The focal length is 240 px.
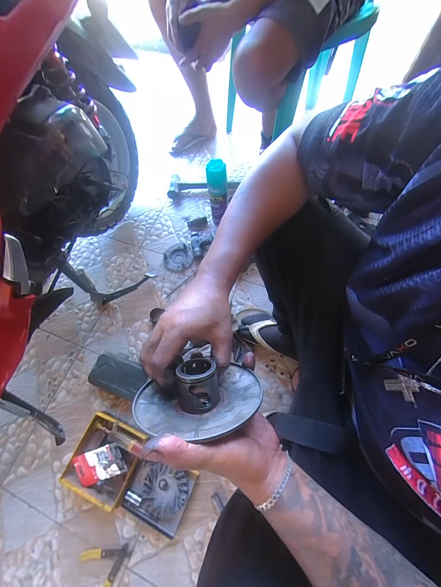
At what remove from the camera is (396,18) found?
2.400ft

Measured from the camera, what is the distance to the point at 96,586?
0.560m

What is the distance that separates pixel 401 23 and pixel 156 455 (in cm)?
128.5

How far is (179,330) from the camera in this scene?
0.258 meters

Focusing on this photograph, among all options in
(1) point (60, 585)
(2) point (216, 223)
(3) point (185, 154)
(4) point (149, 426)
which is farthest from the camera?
(3) point (185, 154)

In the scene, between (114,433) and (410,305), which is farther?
(114,433)

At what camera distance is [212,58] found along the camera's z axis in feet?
2.337

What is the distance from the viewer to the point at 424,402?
0.759 feet

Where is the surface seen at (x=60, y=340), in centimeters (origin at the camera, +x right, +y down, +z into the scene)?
(-53.4, 15.6, 80.0)

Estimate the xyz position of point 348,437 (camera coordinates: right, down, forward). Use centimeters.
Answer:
(15.4, 17.4, 28.8)

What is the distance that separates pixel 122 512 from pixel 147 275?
649 millimetres

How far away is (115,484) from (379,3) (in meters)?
1.485

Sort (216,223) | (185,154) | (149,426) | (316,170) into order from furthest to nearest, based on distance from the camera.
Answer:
(185,154) > (216,223) > (316,170) > (149,426)

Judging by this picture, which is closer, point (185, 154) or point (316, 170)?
point (316, 170)

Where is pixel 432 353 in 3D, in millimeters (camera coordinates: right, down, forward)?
(195, 55, 221)

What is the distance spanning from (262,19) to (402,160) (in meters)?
0.634

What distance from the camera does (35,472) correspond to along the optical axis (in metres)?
0.656

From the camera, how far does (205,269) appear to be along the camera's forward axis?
0.315 m

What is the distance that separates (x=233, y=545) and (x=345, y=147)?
0.450 m

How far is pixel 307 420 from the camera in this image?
31.1cm

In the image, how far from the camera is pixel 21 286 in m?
0.450

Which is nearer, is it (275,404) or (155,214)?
(275,404)

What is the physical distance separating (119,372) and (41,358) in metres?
0.306
